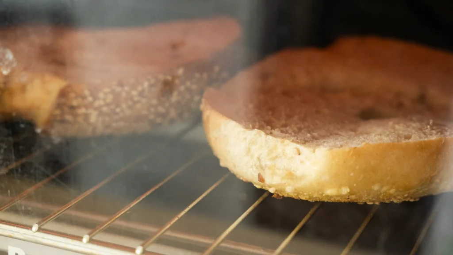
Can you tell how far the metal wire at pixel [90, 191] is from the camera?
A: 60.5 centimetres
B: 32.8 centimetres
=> B
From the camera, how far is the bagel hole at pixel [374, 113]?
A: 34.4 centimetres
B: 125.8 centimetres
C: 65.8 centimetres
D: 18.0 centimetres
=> A
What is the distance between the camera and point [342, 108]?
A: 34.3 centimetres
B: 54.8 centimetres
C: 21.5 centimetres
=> A
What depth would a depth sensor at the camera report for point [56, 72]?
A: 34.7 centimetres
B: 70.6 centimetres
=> A
